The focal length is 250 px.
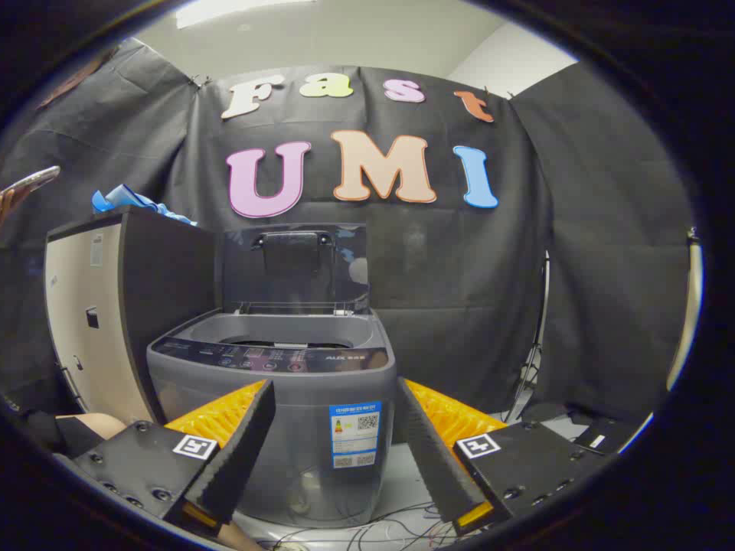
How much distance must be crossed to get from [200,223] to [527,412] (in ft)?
5.087

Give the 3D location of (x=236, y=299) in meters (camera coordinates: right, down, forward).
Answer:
(-0.297, 0.062, 0.516)

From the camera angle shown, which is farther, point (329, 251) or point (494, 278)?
point (494, 278)

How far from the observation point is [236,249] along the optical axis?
1.715ft

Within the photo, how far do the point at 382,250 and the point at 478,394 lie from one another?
710 millimetres

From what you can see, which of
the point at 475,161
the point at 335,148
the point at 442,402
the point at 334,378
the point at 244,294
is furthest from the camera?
the point at 475,161

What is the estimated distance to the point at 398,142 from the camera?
73.4 cm

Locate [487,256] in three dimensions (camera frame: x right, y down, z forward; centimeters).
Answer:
(40.5, -7.5, 77.8)

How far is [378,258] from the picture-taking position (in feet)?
2.439

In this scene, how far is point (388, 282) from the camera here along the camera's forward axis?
0.750 m

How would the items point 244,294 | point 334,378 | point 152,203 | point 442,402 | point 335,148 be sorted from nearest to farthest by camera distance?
1. point 442,402
2. point 334,378
3. point 152,203
4. point 244,294
5. point 335,148

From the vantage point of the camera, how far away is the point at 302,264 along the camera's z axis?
530 mm

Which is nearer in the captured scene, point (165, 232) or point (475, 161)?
point (165, 232)

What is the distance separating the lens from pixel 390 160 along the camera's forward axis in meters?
0.729

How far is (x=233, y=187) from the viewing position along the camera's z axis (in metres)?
0.703

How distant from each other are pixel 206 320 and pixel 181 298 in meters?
0.079

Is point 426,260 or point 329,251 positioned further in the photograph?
point 426,260

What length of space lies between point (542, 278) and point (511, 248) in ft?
0.663

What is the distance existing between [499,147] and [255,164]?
93.2 centimetres

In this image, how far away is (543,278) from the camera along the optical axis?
0.787 m

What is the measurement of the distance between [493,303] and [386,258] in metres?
0.411

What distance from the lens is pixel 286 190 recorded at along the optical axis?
27.57 inches

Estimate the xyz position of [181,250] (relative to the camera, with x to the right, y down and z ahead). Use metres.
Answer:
(-0.343, -0.058, 0.373)
